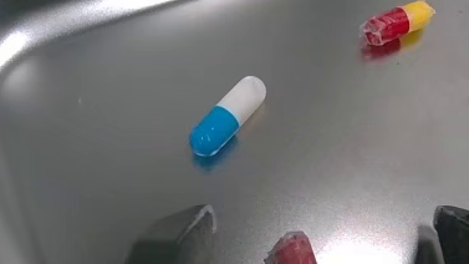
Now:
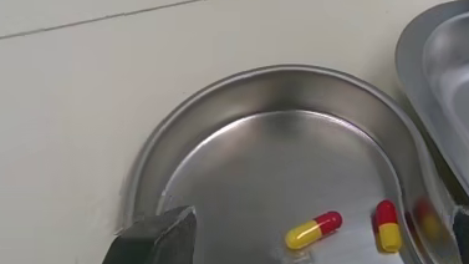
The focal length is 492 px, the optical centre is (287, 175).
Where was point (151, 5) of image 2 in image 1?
out of view
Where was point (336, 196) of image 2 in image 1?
out of view
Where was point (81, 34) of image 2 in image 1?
out of view
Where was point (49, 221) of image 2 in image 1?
out of view
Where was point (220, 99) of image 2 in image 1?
out of view
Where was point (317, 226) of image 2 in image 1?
out of view
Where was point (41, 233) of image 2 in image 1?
out of view
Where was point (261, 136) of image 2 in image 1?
out of view
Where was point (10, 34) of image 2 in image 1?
out of view
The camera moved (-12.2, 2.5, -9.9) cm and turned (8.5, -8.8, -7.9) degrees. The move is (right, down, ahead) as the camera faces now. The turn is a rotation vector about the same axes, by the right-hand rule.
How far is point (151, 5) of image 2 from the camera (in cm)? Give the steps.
Match in image 1: out of view, so can't triangulate
Depth by eye ≈ 27.7 cm
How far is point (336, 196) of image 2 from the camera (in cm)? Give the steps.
Match in image 1: out of view, so can't triangulate
Depth by eye ≈ 20.2 cm
